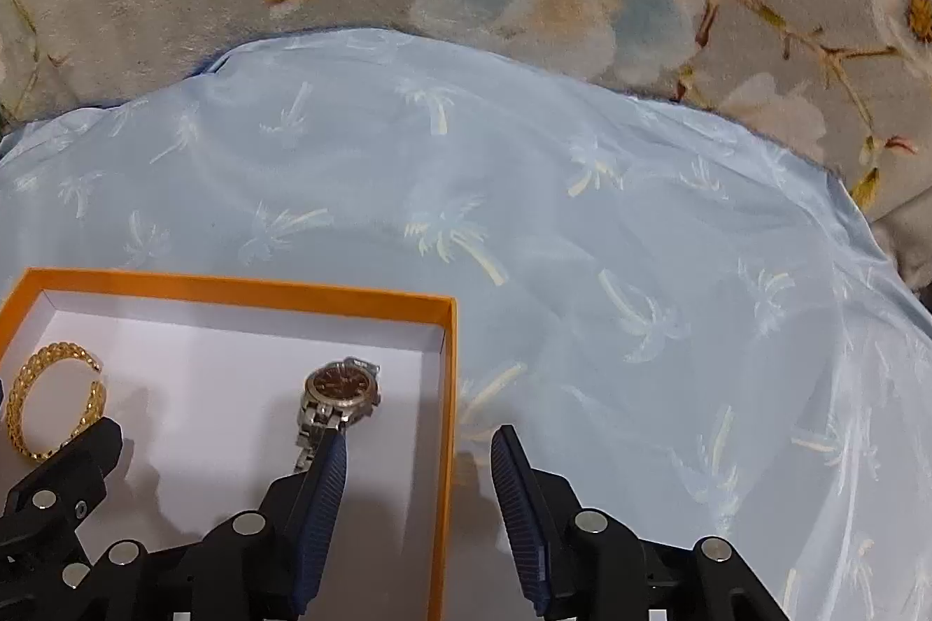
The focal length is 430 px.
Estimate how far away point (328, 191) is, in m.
0.216
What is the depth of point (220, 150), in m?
0.232
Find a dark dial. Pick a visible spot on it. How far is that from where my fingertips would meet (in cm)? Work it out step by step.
Where the fingertips would meet: at (422, 454), depth ≈ 12.9 cm
Dark dial: at (339, 383), depth ≈ 14.6 cm
Forward = object depth - fingertip depth = 14.6 - 12.9 = 1.7 cm
Right of the fingertips ≈ -2.8 cm
Down from the fingertips ≈ -2.0 cm
Straight-line distance = sqrt(forward^2 + right^2 + down^2) = sqrt(1.7^2 + (-2.8)^2 + (-2.0)^2) = 3.8 cm
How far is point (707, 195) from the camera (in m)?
0.211
